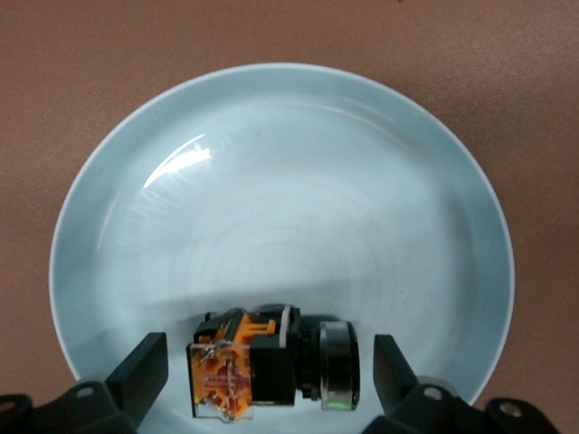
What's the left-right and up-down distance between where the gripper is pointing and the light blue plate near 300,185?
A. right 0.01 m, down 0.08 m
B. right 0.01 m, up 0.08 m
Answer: B.
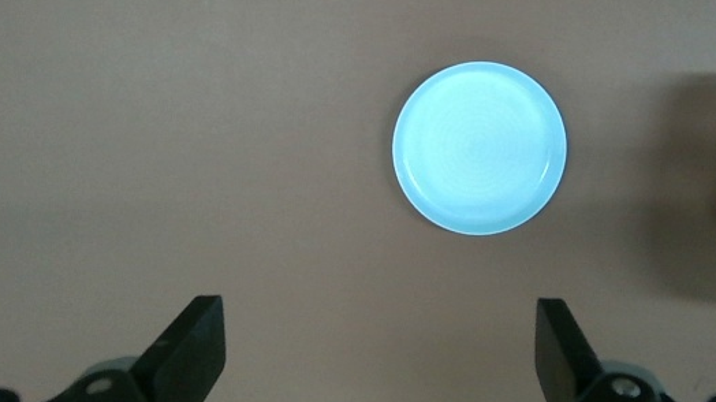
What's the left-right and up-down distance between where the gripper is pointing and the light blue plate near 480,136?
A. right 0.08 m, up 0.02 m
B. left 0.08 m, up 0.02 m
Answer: A.
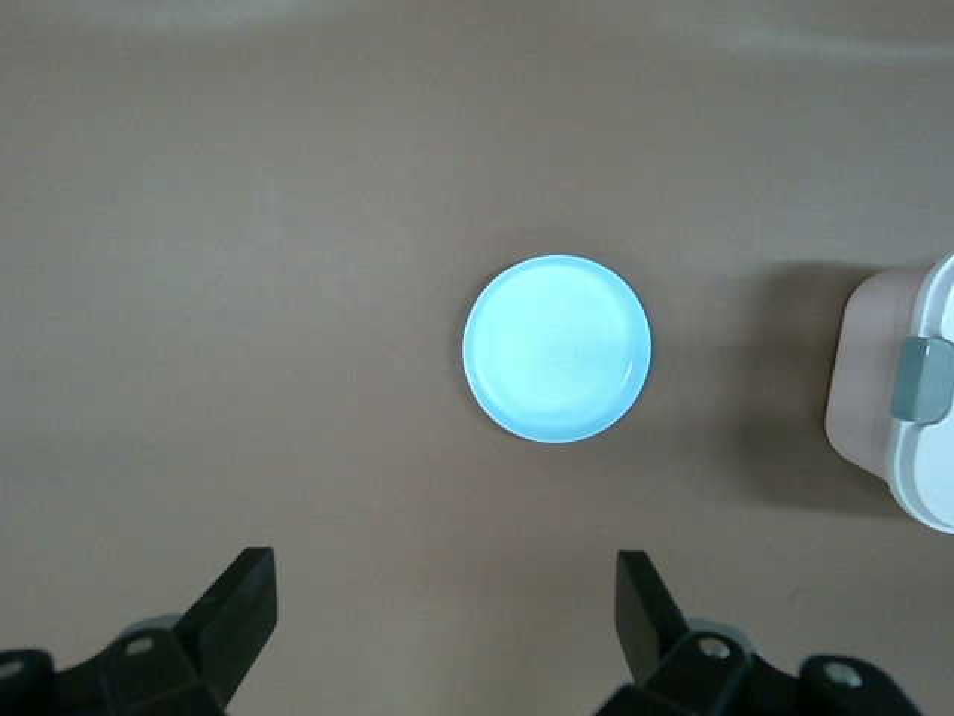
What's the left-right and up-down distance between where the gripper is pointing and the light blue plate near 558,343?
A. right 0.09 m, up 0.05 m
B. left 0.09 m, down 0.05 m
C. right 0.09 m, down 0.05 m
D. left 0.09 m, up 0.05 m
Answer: A.
